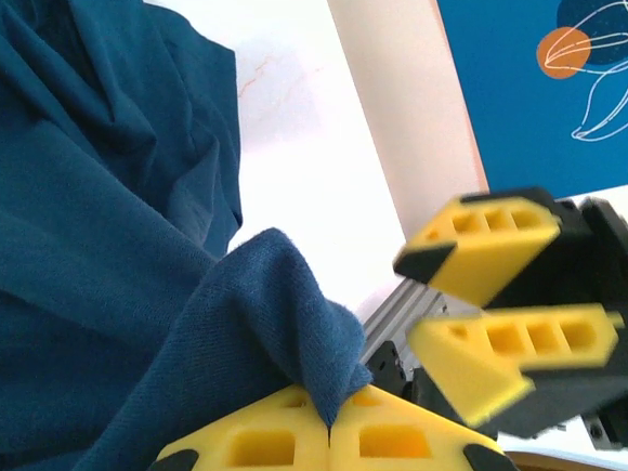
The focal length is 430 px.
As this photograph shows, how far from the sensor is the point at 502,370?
125 millimetres

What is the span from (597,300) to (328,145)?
1.363 feet

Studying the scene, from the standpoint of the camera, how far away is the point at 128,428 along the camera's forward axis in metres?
0.08

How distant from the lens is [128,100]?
292 millimetres

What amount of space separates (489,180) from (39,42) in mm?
573

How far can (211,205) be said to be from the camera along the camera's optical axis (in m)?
0.32

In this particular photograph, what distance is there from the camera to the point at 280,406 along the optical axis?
77mm

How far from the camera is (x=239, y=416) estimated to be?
73 millimetres

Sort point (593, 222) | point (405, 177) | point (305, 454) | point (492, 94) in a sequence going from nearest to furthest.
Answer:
point (305, 454), point (593, 222), point (492, 94), point (405, 177)

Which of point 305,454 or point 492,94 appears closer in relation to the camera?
point 305,454

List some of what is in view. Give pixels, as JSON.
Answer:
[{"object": "inside-out t-shirt", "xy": [86, 254]}]

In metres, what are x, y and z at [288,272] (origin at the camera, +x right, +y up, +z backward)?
(-0.005, -0.008, -0.087)

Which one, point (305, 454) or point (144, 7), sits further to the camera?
point (144, 7)

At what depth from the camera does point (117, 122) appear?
0.897 feet

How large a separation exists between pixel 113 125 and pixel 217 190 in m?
0.10

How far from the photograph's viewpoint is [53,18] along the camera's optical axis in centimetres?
26.6

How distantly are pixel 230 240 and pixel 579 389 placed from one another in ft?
0.94

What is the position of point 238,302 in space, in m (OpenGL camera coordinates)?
(-0.014, -0.013, -0.082)
